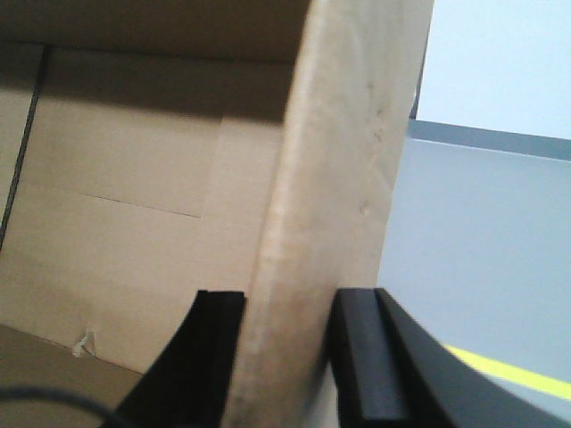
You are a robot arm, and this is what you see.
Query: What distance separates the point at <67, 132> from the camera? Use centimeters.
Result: Looks like 41.2 centimeters.
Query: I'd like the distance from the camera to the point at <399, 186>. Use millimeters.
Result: 538 millimeters, roughly.
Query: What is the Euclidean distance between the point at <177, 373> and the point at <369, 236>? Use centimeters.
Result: Straight line: 10.8 centimeters.
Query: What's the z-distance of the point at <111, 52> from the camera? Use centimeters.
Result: Roughly 41.2 centimeters.
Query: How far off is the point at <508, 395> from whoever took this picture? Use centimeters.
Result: It's about 7.0 centimeters away.
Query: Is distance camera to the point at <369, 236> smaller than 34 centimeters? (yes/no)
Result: Yes
